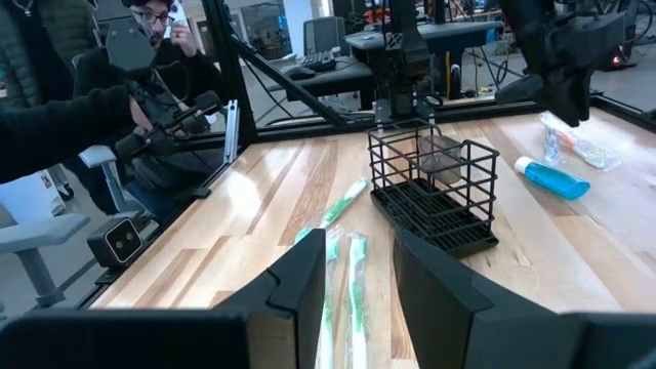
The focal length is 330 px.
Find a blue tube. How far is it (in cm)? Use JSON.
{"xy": [557, 180], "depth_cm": 39.7}
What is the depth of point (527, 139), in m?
0.558
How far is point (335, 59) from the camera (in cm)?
130.8
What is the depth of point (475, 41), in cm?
109.2
